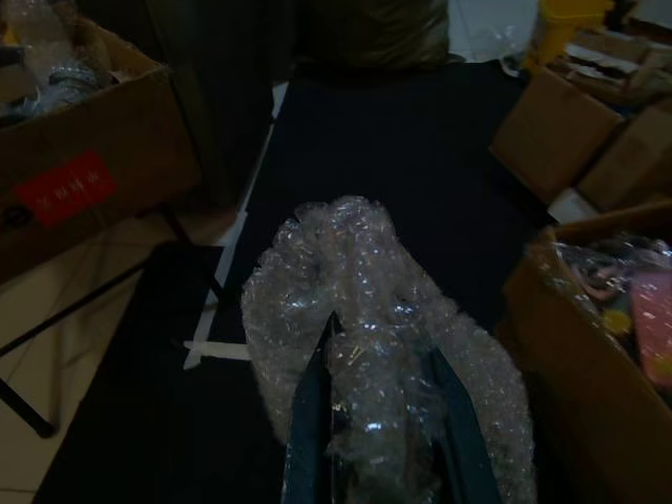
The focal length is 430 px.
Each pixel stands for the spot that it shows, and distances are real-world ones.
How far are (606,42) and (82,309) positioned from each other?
4.152 feet

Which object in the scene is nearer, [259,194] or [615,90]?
[615,90]

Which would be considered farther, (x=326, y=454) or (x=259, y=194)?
(x=259, y=194)

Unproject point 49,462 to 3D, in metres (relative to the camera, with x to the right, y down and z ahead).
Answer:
(-0.509, 0.379, 0.761)

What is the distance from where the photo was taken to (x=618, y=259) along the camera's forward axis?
0.539m

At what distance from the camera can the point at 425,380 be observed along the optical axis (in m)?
0.080

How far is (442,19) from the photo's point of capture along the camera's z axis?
1452 mm

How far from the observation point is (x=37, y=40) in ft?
2.032

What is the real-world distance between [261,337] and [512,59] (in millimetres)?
1626

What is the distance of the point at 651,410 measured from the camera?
1.576 feet

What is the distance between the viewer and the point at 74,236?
0.564 metres

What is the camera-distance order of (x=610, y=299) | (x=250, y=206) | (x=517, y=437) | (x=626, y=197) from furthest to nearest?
(x=250, y=206)
(x=626, y=197)
(x=610, y=299)
(x=517, y=437)

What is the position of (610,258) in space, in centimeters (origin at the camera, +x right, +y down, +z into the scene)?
(34.6, 1.3, 54.5)

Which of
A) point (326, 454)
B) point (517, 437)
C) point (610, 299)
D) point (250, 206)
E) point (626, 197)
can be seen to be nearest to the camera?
point (326, 454)

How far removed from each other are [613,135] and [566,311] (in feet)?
1.680

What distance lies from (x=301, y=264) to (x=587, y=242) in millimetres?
629

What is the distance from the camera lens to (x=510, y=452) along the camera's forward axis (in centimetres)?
10.3

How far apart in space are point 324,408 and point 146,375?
892 mm

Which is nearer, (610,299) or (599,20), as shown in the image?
(610,299)

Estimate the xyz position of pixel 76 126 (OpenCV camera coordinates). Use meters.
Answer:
(-0.299, -0.139, 0.489)

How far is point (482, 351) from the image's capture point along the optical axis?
0.391ft

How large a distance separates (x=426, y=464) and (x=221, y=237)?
104.8 centimetres

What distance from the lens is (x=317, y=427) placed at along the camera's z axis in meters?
0.071
